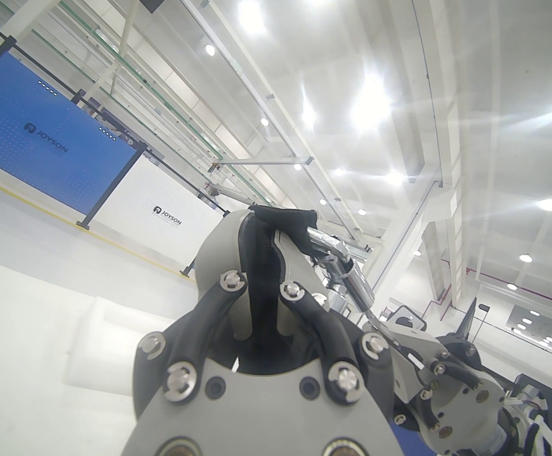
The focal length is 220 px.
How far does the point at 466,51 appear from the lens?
9.155ft

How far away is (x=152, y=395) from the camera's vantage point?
61 mm

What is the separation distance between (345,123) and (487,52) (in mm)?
2221

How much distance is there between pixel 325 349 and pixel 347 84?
15.274ft

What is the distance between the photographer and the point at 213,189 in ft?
22.37

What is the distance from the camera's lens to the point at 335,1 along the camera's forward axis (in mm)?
2928

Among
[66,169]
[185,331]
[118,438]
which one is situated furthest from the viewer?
[66,169]

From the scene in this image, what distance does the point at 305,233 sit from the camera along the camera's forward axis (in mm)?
137

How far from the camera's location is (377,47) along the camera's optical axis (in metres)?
3.22

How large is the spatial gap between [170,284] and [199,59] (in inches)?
185.87

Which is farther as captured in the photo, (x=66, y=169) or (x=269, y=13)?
(x=269, y=13)

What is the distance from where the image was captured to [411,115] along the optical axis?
3807 mm

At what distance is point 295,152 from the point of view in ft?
16.12

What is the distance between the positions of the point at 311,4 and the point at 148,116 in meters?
4.93

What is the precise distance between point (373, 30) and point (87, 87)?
585.5cm

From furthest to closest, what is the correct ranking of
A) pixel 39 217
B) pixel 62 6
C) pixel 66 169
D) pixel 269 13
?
pixel 62 6 → pixel 269 13 → pixel 66 169 → pixel 39 217

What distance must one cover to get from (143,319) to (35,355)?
0.21 meters

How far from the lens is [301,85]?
419.6 cm

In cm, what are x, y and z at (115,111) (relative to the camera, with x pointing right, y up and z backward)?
(-406.4, 295.6, -535.1)

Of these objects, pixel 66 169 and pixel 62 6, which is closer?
pixel 66 169

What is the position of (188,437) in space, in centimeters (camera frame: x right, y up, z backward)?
(-2.1, -5.1, -5.0)

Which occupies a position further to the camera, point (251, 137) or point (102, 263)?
point (251, 137)

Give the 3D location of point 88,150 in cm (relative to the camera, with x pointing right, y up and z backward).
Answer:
(-200.5, 83.1, -223.9)
